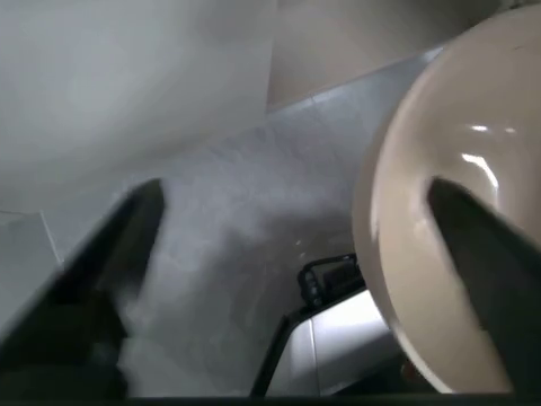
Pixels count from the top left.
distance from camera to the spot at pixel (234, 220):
674 mm
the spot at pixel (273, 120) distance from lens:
692 mm
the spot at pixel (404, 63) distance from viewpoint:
720 mm
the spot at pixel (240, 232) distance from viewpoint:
673 mm
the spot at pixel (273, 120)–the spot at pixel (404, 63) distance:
283 mm
